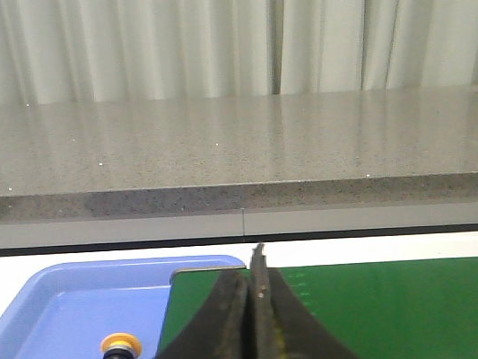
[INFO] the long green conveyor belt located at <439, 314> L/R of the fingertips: right
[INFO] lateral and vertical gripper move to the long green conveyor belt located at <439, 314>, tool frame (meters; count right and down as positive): (0.163, 0.149)
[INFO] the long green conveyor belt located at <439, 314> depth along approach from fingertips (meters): 0.214
